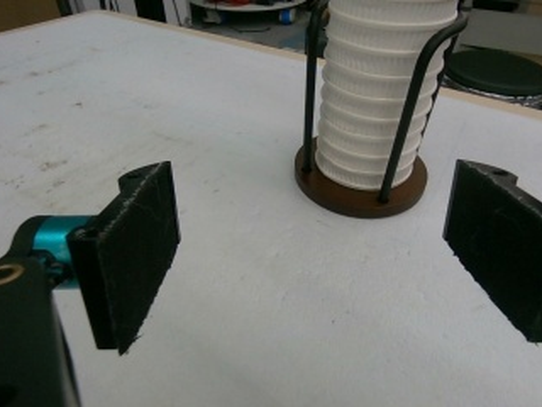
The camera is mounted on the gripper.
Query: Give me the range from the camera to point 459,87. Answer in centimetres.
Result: 103.0
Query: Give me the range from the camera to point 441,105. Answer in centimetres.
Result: 40.1
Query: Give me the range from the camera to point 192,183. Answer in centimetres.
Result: 29.8
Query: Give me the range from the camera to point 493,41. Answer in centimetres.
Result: 160.5
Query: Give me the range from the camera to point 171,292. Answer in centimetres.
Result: 22.1
